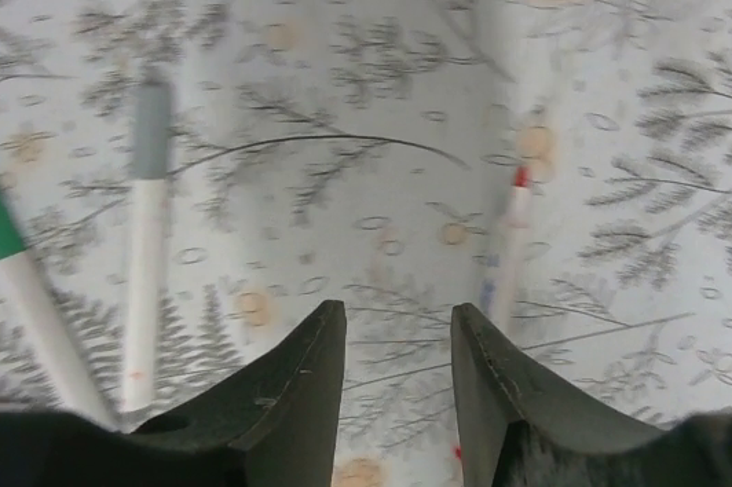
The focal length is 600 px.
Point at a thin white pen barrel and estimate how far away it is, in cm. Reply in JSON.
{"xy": [149, 189], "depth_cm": 20.9}
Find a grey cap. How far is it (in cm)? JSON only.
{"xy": [153, 92], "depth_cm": 20.1}
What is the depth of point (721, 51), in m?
0.20
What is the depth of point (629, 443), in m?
0.07
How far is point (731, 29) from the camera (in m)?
0.20
